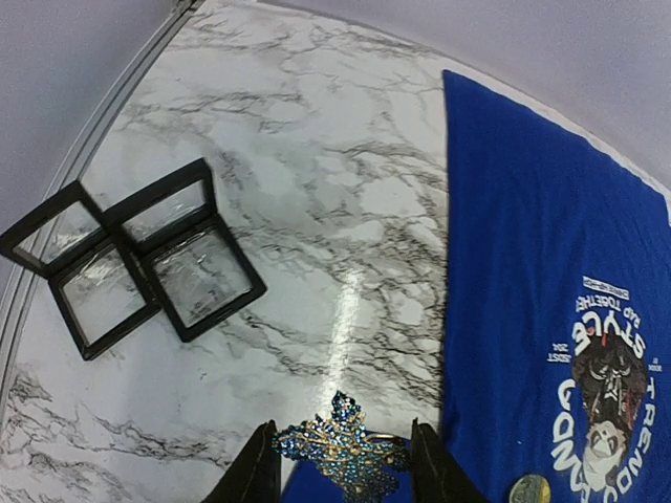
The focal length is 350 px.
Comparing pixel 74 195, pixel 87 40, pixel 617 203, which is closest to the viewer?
pixel 74 195

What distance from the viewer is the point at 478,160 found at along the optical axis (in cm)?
33.8

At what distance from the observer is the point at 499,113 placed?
378 millimetres

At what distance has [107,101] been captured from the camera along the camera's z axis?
0.972ft

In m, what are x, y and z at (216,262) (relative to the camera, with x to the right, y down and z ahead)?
(-0.090, 0.003, 0.244)

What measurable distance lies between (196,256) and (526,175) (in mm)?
341

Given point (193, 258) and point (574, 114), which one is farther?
point (574, 114)

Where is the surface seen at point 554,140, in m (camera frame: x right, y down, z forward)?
(0.279, -0.155, 0.392)

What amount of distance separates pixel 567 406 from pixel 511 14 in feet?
1.47

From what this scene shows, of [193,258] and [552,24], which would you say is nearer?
[193,258]

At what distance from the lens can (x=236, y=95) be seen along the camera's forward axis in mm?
300

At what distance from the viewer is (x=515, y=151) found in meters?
0.36

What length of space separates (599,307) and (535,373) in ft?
0.44

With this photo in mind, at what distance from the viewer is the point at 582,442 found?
25.9 cm

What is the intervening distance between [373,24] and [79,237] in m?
0.41

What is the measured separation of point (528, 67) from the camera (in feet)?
1.31

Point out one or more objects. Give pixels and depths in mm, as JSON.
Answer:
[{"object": "blue jewelled brooch", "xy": [343, 454], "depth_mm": 98}, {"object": "black case", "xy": [201, 275], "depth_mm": 238}, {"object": "royal-blue panda T-shirt", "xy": [523, 210], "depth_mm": 330}]

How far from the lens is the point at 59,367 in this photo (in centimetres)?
19.2
